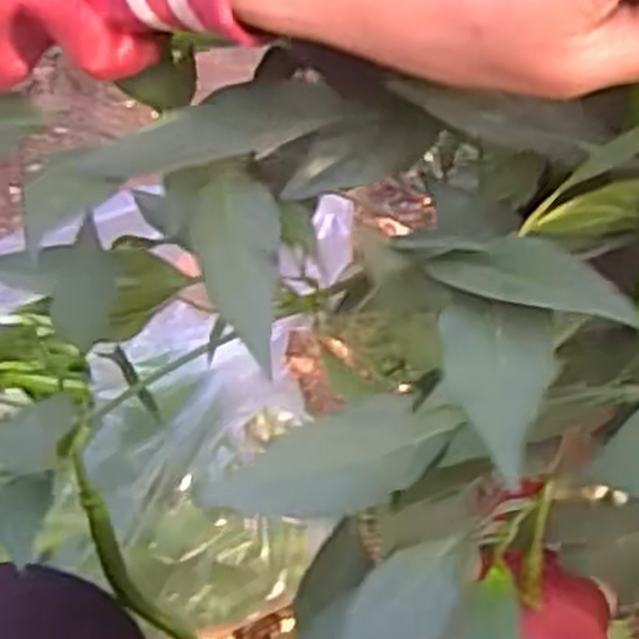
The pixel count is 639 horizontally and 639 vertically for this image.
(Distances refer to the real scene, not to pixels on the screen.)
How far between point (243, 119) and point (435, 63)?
0.256ft

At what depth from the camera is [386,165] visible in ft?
1.022

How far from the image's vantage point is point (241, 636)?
0.878 m

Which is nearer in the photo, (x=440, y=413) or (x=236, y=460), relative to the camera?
(x=440, y=413)

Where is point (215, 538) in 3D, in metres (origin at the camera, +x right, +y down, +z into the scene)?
(-0.077, 0.162, 0.703)

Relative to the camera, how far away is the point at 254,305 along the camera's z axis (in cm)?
29.1

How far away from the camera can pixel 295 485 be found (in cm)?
27.5

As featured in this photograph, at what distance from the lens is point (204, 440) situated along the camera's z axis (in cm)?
65.8

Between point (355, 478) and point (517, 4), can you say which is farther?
point (355, 478)

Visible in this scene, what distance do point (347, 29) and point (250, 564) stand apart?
561 millimetres

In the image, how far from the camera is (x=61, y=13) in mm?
252

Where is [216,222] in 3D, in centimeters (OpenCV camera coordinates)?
(-3.1, -2.9, 28.9)

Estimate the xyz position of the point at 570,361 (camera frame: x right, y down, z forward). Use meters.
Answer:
(0.081, 0.013, 0.300)

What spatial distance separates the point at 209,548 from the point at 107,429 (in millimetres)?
133

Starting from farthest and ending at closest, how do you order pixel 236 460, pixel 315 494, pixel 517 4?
pixel 236 460, pixel 315 494, pixel 517 4

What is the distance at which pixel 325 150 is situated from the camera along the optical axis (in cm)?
30.7

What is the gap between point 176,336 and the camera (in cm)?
65.5

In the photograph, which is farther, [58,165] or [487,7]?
[58,165]

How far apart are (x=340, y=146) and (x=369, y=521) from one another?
12.3cm

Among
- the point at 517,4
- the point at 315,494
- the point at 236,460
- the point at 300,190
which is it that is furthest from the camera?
the point at 236,460

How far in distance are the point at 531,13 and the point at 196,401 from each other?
45.1 cm

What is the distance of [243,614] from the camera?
0.763 metres
